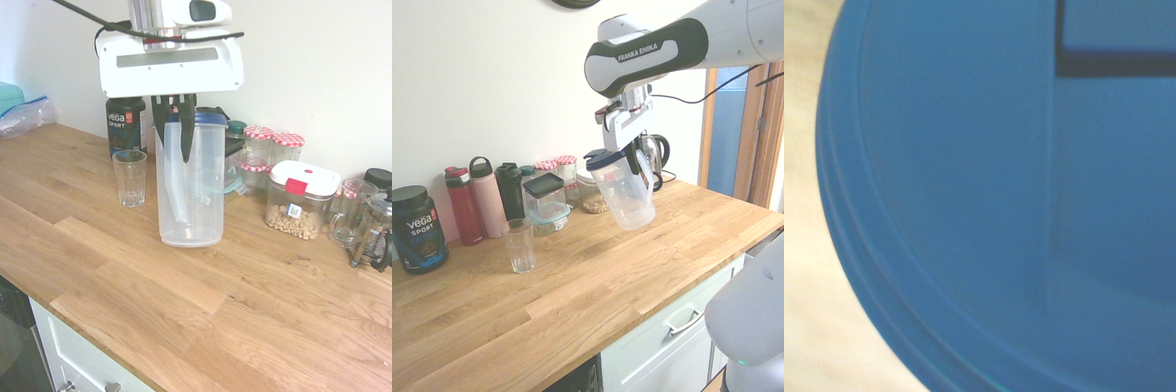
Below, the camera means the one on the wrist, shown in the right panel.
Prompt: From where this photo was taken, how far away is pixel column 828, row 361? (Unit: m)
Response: 0.392 m

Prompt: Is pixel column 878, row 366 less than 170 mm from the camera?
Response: No

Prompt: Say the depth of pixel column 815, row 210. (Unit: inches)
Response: 15.2 in

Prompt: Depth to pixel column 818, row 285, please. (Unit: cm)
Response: 38.9 cm

